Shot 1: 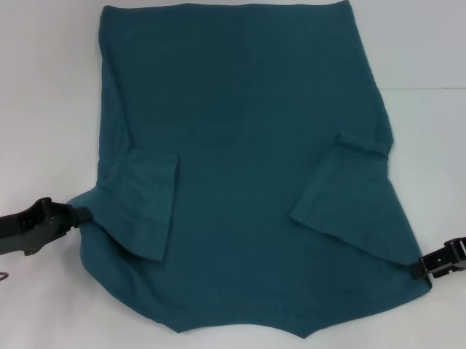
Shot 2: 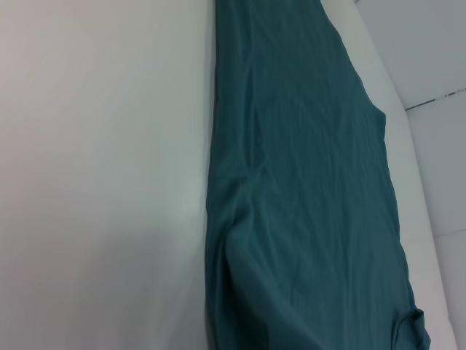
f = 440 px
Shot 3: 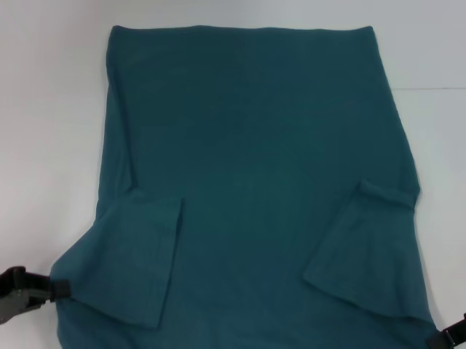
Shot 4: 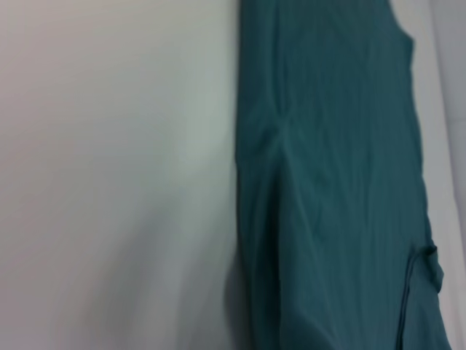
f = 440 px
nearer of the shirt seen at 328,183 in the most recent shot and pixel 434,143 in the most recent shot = shirt seen at 328,183 in the most recent shot
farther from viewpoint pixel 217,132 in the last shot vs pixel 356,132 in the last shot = pixel 356,132 in the last shot
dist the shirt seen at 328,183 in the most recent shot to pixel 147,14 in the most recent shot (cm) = 20.5
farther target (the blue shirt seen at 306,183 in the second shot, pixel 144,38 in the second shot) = blue shirt seen at 306,183 in the second shot
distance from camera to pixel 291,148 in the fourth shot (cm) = 31.0
